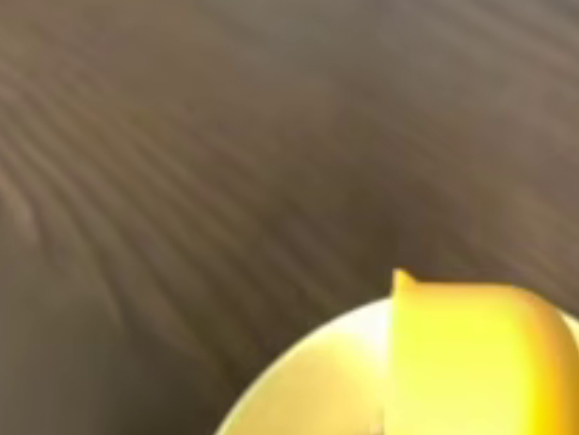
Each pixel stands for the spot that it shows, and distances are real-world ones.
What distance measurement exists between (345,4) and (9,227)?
192 mm

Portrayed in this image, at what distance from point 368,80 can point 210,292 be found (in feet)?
0.392

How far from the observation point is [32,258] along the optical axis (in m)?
0.424

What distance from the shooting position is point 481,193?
1.142ft

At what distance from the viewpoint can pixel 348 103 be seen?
1.331ft

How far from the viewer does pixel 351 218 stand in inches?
14.40

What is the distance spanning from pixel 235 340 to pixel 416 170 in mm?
98

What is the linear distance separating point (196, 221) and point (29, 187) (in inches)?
4.07

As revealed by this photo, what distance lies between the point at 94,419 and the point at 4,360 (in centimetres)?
6.1

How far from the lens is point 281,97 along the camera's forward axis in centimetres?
42.5

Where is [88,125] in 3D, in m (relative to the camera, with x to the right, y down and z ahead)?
(-0.098, -0.045, 0.466)

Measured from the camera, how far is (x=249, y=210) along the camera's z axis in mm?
389

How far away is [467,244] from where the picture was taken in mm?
337

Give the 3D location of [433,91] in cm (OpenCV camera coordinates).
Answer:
(6.2, -5.3, 39.0)

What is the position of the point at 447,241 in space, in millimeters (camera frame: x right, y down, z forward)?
(60, 9, 341)

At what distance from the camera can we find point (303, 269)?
0.359m

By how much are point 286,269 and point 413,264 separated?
52mm

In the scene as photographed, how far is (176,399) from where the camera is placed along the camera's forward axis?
0.346m
